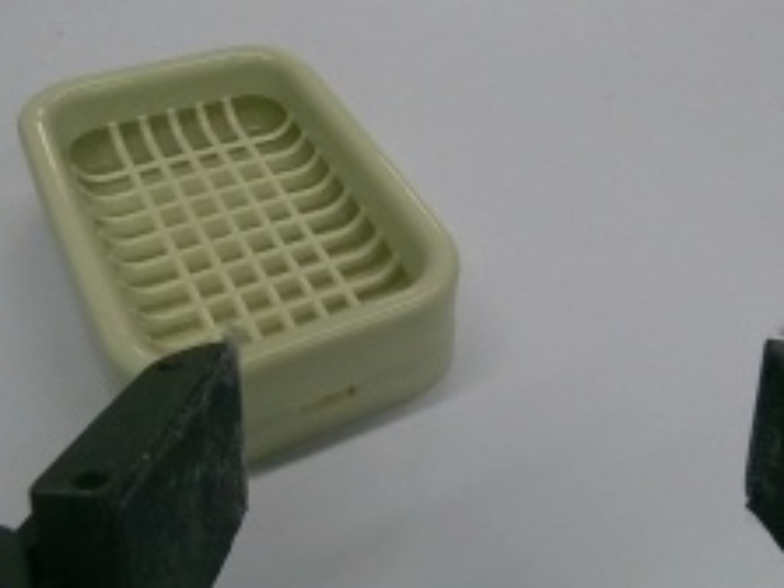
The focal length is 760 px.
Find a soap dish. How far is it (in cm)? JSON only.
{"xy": [232, 243], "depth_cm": 20.1}
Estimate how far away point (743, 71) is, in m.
0.315
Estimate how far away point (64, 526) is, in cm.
6.7
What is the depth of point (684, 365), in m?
0.208
